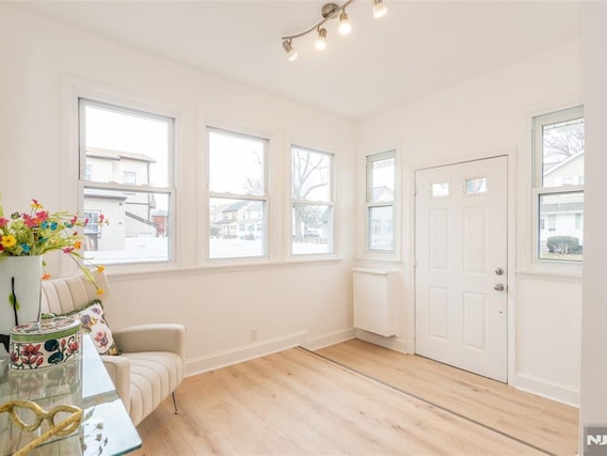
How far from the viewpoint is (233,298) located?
10.3 feet

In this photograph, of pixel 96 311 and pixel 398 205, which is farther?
pixel 398 205

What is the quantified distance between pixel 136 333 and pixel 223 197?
4.61 feet

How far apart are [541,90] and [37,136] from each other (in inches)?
149

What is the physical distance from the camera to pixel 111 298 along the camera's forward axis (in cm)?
252

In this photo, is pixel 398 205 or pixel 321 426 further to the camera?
pixel 398 205

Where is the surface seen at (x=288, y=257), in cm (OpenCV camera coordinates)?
(-16, 32, 355)

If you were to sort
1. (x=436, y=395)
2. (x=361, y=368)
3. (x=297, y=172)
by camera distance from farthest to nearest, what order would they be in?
(x=297, y=172) > (x=361, y=368) > (x=436, y=395)

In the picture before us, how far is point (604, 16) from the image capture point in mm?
1287

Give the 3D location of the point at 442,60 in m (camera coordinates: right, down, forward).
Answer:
(1.17, -1.41, 2.73)

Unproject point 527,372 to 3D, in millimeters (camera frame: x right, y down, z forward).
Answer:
(1853, 1189, 2657)

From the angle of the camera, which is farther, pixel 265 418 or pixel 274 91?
pixel 274 91

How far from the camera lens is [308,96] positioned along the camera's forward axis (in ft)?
11.4

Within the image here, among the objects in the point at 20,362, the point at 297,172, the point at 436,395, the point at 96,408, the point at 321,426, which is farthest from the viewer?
the point at 297,172

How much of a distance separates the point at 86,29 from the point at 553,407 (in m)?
4.41

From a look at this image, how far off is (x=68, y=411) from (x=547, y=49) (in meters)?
3.58

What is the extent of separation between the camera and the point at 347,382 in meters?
2.76

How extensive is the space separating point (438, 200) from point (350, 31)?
1.81 m

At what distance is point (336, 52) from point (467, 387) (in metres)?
2.98

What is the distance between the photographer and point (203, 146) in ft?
9.79

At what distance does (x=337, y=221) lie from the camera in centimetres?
402

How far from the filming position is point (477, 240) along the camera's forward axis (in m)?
3.03

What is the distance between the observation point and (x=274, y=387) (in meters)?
2.68
